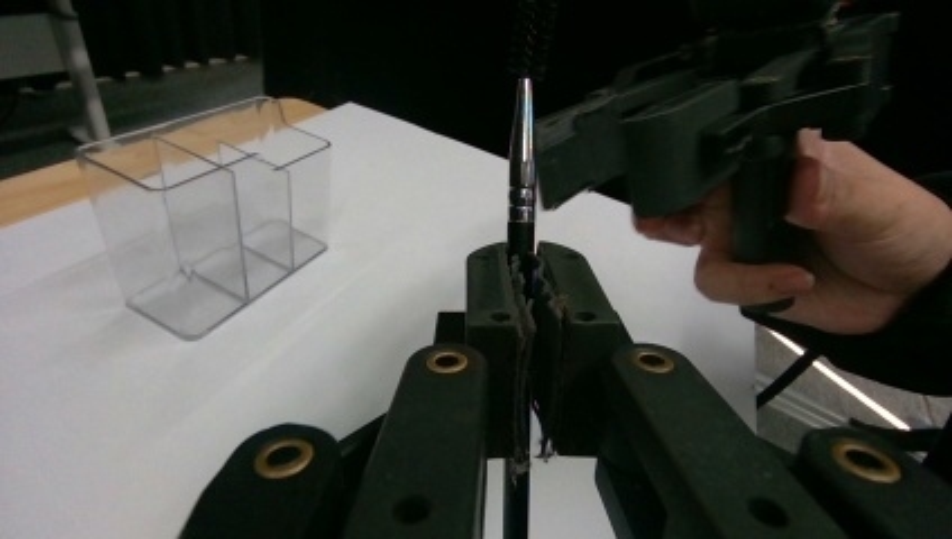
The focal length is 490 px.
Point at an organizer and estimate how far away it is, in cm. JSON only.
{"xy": [209, 185], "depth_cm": 25.0}
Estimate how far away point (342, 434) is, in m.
0.257
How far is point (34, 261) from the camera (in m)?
0.312
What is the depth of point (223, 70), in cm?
224.5
